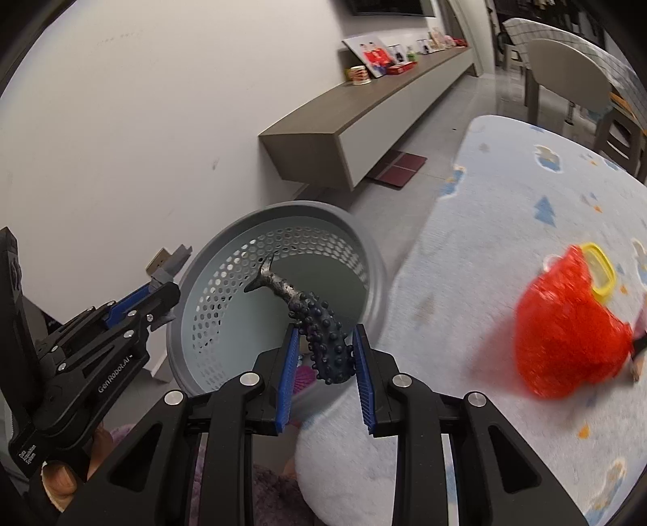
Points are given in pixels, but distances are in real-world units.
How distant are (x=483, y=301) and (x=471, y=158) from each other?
0.763 feet

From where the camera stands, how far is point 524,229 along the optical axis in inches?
8.16

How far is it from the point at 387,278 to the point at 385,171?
92.5 cm

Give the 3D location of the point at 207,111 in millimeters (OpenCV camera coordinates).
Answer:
(-342, -483, 549)

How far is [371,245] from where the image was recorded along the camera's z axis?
0.756ft

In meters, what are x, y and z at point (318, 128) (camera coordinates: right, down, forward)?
(-0.019, -0.408, 0.603)

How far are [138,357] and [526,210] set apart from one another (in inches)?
14.88

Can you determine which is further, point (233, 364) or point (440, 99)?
point (440, 99)

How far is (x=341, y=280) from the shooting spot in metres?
0.361

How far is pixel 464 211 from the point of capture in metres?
0.244

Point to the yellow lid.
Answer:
(601, 265)

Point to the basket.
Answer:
(364, 227)

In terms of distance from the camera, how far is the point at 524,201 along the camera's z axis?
0.225 m

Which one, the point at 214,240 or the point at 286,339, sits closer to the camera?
the point at 286,339

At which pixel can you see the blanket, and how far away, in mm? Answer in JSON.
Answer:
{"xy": [485, 202], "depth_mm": 241}

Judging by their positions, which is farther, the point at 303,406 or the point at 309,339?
the point at 303,406

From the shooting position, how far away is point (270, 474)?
12.66 inches

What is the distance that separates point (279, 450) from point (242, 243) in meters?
0.532

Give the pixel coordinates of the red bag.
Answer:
(566, 328)

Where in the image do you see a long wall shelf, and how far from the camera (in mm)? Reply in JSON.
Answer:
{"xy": [344, 109], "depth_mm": 642}

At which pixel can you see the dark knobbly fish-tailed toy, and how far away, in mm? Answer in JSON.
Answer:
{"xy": [320, 332], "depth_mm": 113}

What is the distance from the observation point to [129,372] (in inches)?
3.40

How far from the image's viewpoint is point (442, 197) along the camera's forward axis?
264 millimetres
